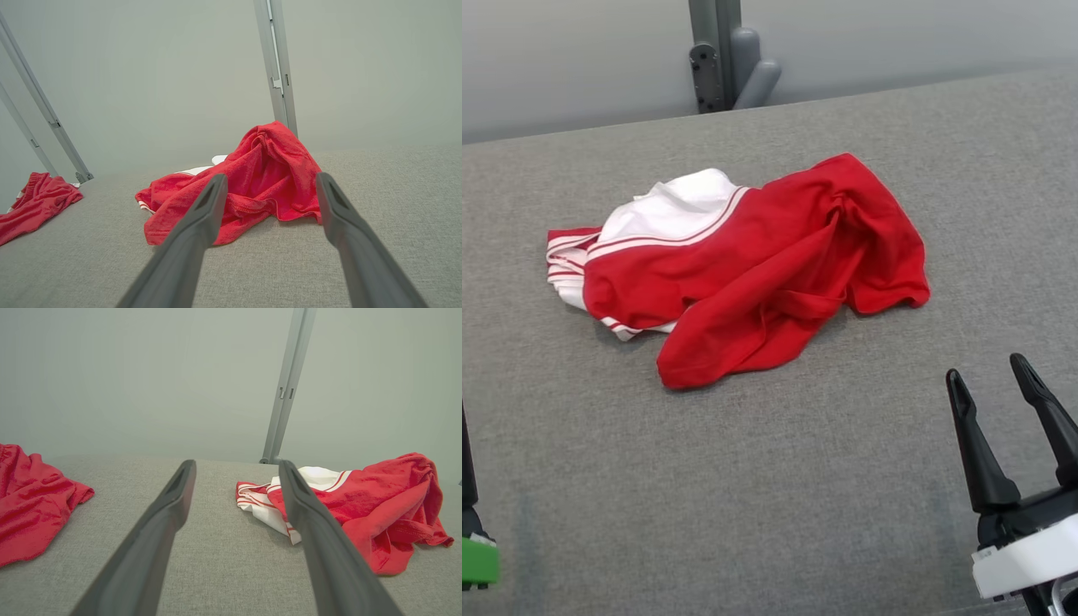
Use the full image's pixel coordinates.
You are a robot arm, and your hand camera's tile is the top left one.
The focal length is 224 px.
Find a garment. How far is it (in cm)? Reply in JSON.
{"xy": [255, 190], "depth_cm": 29.2}
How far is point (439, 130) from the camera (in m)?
0.686
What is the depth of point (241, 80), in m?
0.734
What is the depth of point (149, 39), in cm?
72.9
